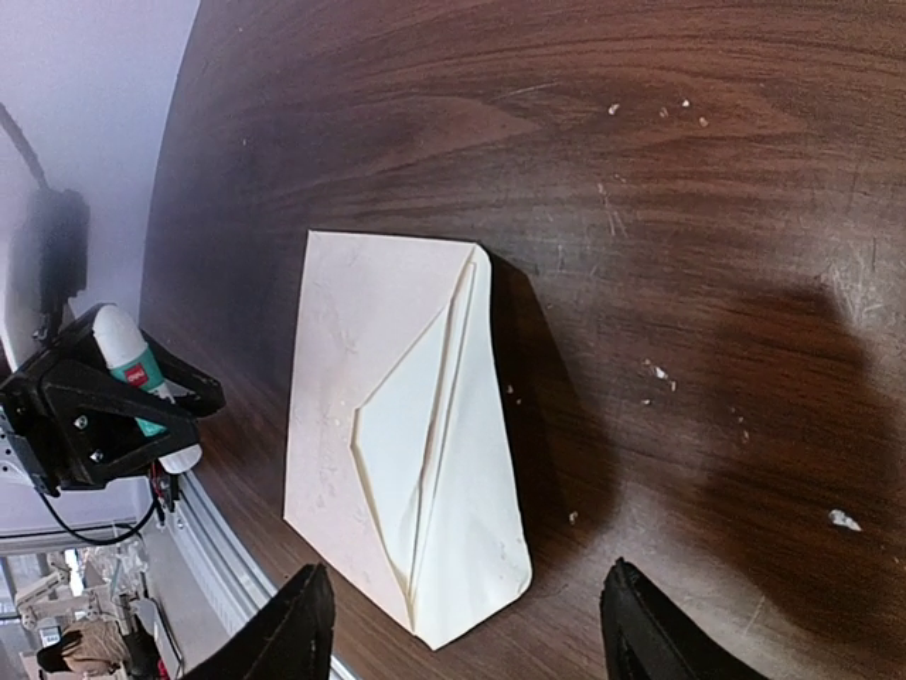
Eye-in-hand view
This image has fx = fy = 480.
To back off from the white glue stick at 130,360, should the gripper head left or right in the camera's view? Right
Always grabbing the rightmost remaining item in view, which of the envelope at 401,485 or the white glue stick at 130,360 gets picked second? The white glue stick
